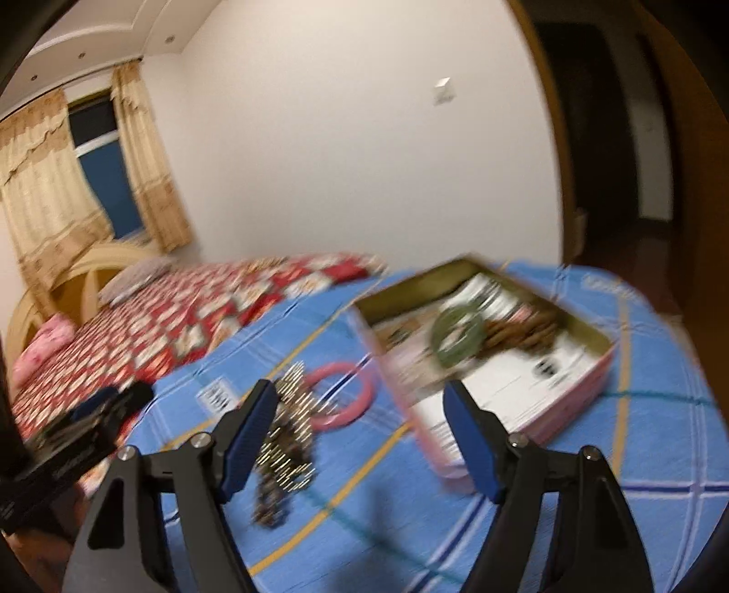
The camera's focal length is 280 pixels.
How far away does pixel column 487, row 156 sit from the point where this was shot?
Options: 75.3 inches | 37.6 inches | 150.6 inches | 301.5 inches
Answer:
37.6 inches
How far away does the open pink tin box at column 543, row 413 sit from the point where this was shot?
Options: 2.1 inches | 4.4 inches | 1.0 inches | 9.1 inches
Answer:
4.4 inches
How far away does pixel column 349, row 225 sit from the point where this was shot?
Options: 60.8 inches | 8.2 inches | 31.2 inches | 16.0 inches
Answer:
60.8 inches
